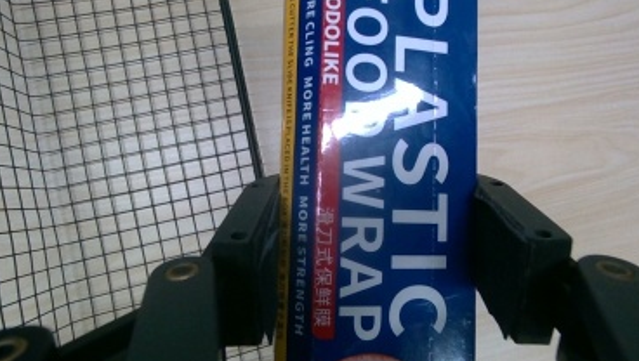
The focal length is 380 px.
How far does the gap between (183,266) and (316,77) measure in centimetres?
5.1

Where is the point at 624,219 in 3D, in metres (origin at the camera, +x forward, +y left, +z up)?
(0.296, -0.250, -0.032)

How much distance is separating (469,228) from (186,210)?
0.224m

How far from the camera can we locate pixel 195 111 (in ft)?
0.904

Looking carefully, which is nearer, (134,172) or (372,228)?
(372,228)

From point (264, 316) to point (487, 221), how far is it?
0.053 metres

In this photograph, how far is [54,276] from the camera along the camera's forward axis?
0.263 meters

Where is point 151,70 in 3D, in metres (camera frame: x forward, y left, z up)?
(0.275, 0.120, 0.079)

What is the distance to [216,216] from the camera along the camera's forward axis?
27.4 cm

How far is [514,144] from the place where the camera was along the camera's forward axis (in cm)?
29.3

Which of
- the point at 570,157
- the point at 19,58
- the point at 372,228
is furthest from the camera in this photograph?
the point at 570,157

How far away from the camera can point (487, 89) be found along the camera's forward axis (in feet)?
0.963

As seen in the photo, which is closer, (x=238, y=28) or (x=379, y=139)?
(x=379, y=139)

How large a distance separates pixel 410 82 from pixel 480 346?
0.263 metres

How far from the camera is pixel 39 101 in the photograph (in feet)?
0.879

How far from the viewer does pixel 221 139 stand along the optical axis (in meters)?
0.276

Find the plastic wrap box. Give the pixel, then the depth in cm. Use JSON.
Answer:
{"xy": [384, 186], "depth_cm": 8.9}

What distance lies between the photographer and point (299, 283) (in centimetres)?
8.6

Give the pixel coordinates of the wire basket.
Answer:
[105, 160]
